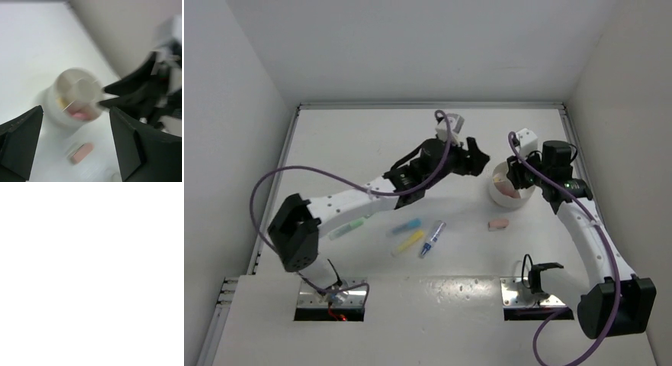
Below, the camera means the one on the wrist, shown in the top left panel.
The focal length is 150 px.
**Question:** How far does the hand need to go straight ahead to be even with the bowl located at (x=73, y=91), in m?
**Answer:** 0.141

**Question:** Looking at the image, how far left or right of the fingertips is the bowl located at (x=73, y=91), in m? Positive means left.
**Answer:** 0.012

